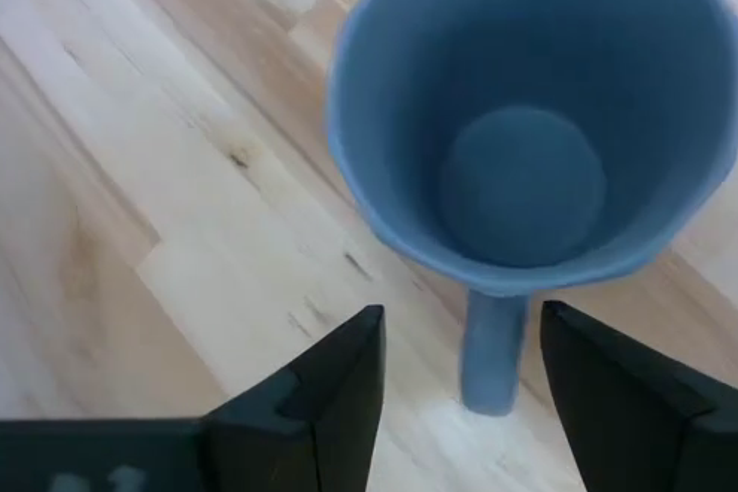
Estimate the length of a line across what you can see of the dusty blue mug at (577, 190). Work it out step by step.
Physical size ~ 7.2 cm
Opposite edges: (352, 190), (711, 190)
Size in the image = 711 - 352 = 359 px
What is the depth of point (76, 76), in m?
0.26
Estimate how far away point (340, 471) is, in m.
0.07
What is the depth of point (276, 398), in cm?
6.4
